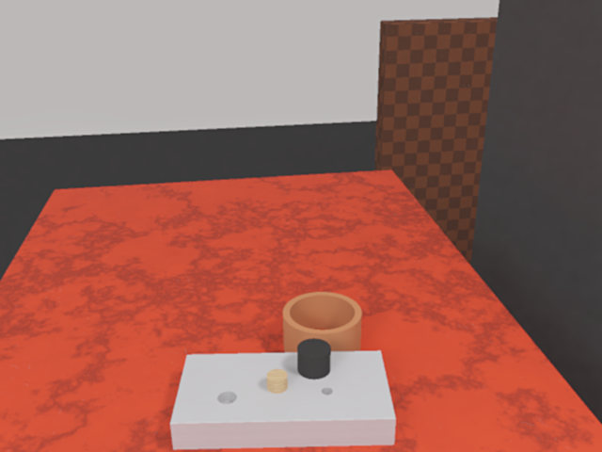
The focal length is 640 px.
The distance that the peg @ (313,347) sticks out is 3 cm.
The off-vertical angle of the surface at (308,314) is 0 degrees.
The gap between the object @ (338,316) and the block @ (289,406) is 1 cm.
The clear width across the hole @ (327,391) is 1 cm.
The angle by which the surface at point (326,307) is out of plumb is 0 degrees.
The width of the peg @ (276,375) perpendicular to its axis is 2 cm.
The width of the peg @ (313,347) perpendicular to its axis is 3 cm.
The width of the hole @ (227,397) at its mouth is 2 cm.
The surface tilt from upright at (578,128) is 0 degrees.
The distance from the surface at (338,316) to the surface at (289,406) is 19 cm.
